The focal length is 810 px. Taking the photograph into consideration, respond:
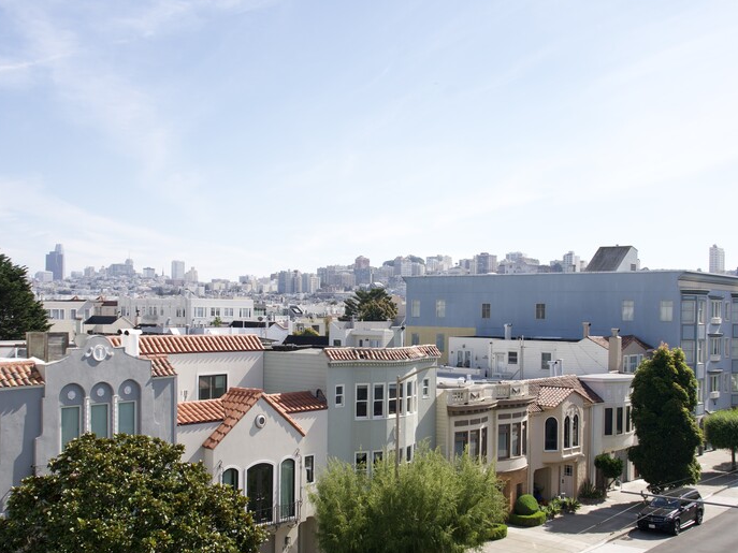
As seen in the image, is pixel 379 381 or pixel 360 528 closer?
pixel 360 528

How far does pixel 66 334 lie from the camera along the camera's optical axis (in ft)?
92.1

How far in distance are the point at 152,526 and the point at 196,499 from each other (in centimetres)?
161

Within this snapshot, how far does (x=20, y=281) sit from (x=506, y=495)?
154 ft

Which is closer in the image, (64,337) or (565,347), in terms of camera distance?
(64,337)

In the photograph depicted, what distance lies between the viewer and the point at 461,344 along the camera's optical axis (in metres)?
59.3

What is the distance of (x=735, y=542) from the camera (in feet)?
128

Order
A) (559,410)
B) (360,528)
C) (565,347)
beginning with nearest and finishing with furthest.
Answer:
(360,528) → (559,410) → (565,347)

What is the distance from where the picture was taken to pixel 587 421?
4725cm

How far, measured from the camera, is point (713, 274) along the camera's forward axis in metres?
62.7

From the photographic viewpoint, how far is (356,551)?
26464 mm

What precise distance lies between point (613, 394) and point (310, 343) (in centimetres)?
2055

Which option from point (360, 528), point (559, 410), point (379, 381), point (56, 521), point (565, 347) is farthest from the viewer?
point (565, 347)

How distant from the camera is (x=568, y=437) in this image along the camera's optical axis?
45860 mm

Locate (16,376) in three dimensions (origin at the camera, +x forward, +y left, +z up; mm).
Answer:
(24562, 10751, -3072)

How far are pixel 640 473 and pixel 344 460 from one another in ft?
66.9

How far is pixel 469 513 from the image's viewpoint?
27.3 metres

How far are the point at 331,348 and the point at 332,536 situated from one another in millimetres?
9875

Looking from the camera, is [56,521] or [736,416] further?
[736,416]

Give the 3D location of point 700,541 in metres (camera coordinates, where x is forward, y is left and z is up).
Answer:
(39.33, -16.37, -13.11)

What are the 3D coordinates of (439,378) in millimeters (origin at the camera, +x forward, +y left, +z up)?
(49886, -4389, -6364)

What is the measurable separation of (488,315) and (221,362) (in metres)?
39.2

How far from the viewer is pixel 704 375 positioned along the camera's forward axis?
60283mm
